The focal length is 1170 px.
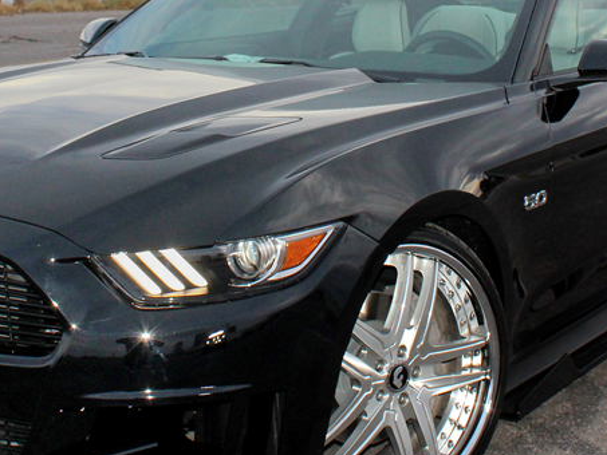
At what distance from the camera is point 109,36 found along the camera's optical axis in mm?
4588

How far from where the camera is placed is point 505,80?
3639 millimetres

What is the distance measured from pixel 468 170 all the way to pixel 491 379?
0.57 m

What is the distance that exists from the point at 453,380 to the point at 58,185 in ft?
3.84

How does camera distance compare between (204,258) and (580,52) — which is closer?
(204,258)

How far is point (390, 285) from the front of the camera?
291 centimetres

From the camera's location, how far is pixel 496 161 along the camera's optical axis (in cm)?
324

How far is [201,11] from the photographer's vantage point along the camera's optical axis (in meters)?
4.48

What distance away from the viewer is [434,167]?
9.83 ft

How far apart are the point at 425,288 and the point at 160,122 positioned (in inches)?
31.6

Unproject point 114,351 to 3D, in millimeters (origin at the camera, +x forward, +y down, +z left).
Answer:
(2387, 254, 388)

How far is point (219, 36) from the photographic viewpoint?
4295mm

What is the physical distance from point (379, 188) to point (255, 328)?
1.74 feet

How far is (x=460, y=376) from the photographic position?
10.2ft

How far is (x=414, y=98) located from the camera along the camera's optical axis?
3353 millimetres

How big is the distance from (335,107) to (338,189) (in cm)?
55

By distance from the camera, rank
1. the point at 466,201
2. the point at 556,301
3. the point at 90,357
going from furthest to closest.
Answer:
the point at 556,301 > the point at 466,201 > the point at 90,357

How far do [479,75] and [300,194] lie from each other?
127 cm

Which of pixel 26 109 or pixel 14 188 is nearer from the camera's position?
pixel 14 188

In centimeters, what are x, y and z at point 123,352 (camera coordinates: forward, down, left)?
(239, 26, 37)

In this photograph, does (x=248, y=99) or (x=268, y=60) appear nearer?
(x=248, y=99)

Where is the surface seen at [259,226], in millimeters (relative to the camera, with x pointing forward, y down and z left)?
(2514, -2, 95)

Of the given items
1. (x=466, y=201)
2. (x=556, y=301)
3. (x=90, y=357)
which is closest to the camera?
(x=90, y=357)
